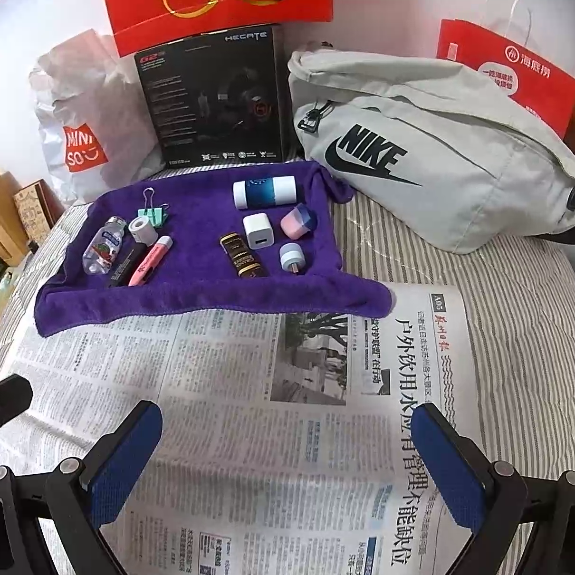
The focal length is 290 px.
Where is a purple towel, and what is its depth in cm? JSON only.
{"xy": [205, 214], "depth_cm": 34.4}
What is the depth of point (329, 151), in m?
0.332
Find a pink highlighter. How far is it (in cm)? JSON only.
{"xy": [160, 248], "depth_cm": 30.2}
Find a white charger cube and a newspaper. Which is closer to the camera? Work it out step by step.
White charger cube: at (258, 229), depth: about 28.4 cm
Newspaper: at (287, 491), depth: about 17.3 cm
Depths: 17.3 < 28.4
Closer: newspaper
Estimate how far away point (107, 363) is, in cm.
24.8
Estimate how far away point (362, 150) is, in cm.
29.0
